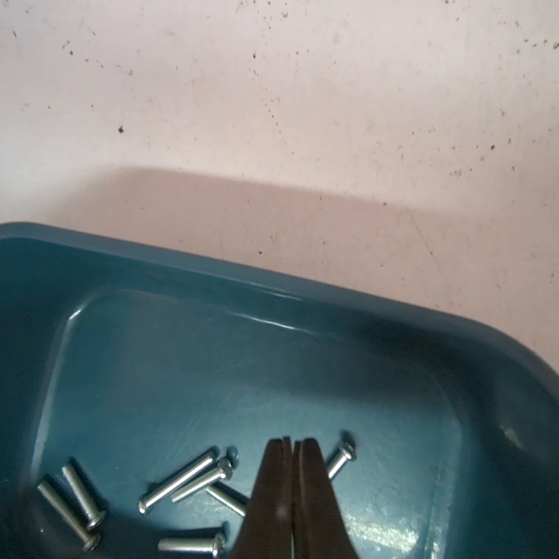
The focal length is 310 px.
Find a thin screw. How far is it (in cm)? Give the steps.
Pixel: (172, 484)
Edges: (138, 509), (217, 450)
Apparent size = sqrt((217 - 138)**2 + (509 - 450)**2) = 99 px
Real size ~ 4.9 cm
Distance from the camera = focal length * real size / apparent size = 310 * 4.9 / 99 = 15.3 cm
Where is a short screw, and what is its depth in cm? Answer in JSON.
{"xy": [197, 542], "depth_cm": 15.6}
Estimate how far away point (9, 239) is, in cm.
13.1
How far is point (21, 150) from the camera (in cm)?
19.6
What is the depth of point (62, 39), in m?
0.203
